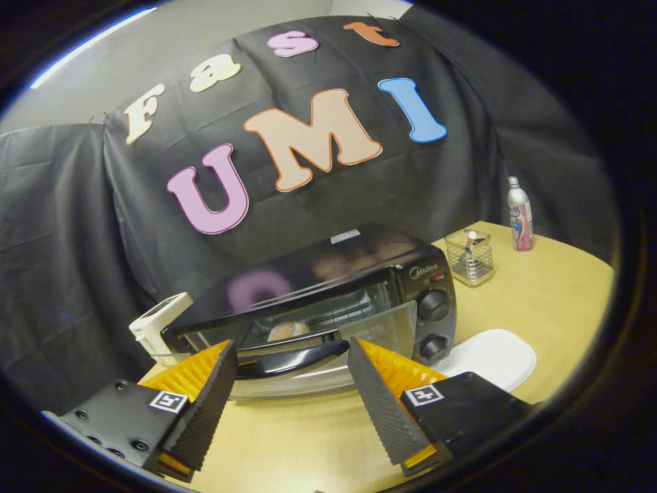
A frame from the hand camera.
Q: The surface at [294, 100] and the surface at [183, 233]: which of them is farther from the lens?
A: the surface at [183, 233]
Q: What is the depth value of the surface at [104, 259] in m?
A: 0.521 m
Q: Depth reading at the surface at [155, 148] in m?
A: 0.585 m
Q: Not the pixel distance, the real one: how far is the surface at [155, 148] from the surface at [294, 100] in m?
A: 0.561 m
